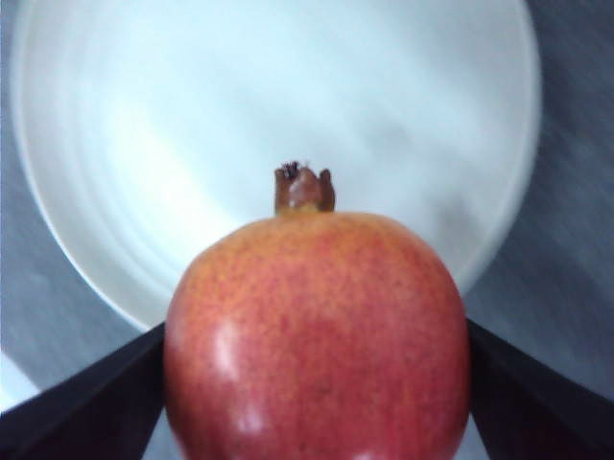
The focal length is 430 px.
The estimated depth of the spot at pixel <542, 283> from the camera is 18 centimeters.
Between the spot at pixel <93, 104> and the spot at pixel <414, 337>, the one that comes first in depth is the spot at pixel <414, 337>.
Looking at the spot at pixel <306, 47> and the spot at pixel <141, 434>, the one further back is the spot at pixel <306, 47>.
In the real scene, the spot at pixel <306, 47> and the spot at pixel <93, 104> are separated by 10 centimeters, point to point.
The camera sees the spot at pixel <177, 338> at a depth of 9 centimeters.
